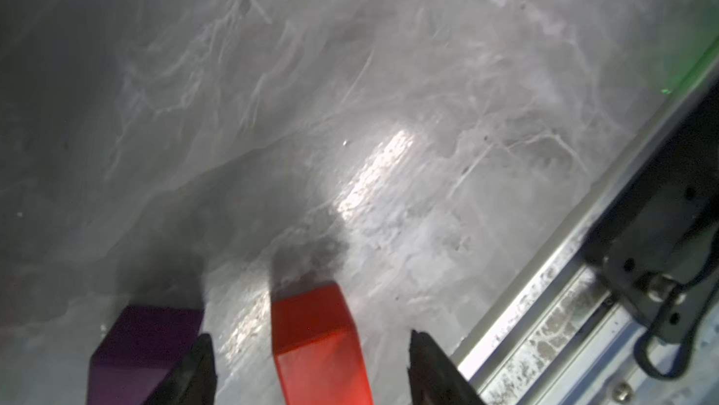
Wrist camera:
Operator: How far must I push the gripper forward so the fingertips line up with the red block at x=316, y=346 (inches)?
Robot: ~0.3 in.
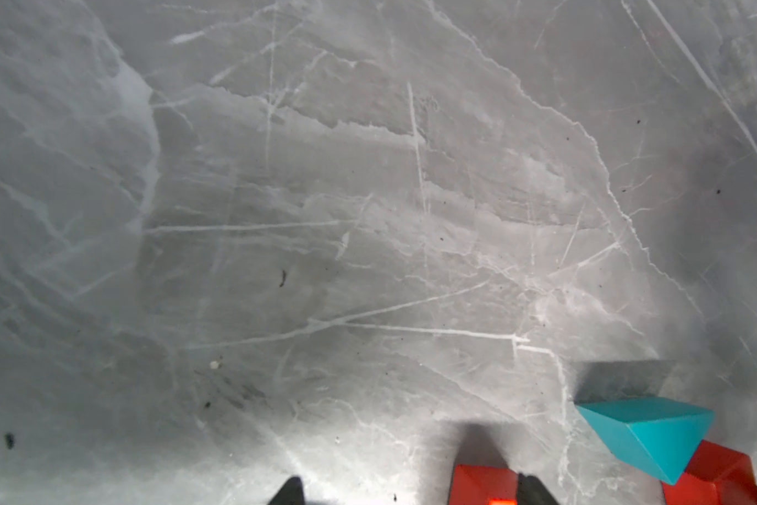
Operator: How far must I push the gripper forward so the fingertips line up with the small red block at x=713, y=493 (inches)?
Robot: ~1.9 in.
